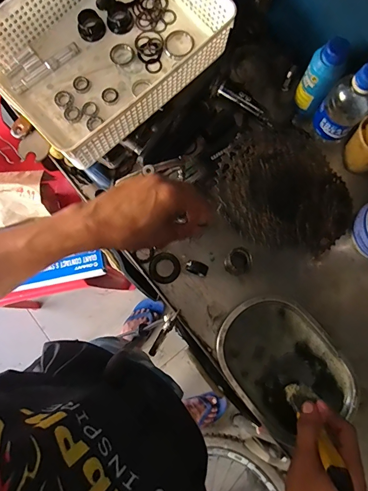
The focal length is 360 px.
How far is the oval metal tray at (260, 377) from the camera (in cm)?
53.1
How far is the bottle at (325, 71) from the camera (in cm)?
53.0
